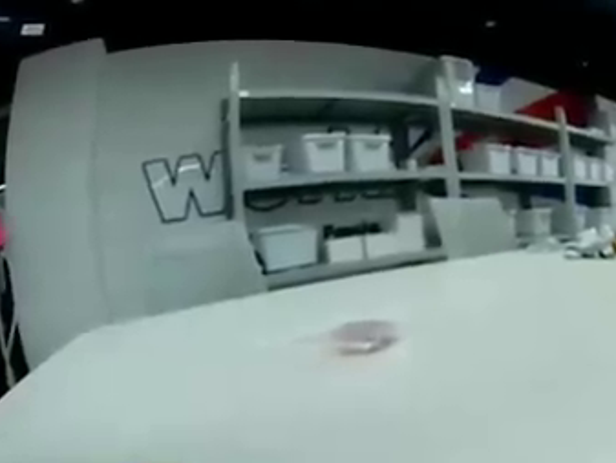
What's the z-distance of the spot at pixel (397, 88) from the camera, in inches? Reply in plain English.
In this image, the depth of the spot at pixel (397, 88) is roughly 116.0 inches.
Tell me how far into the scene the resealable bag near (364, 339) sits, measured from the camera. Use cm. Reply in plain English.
From where the picture was taken, the resealable bag near (364, 339) is about 43.3 centimeters away.
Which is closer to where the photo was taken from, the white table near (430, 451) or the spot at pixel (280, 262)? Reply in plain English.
Comparing the white table near (430, 451) with the spot at pixel (280, 262), the nearer to the camera is the white table near (430, 451).
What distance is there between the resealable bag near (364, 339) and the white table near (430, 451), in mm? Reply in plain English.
The vector from the resealable bag near (364, 339) to the white table near (430, 451) has a length of 253 millimeters.
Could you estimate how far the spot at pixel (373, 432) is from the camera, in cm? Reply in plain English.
The depth of the spot at pixel (373, 432) is 21.4 centimeters.
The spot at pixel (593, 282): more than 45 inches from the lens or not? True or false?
False.
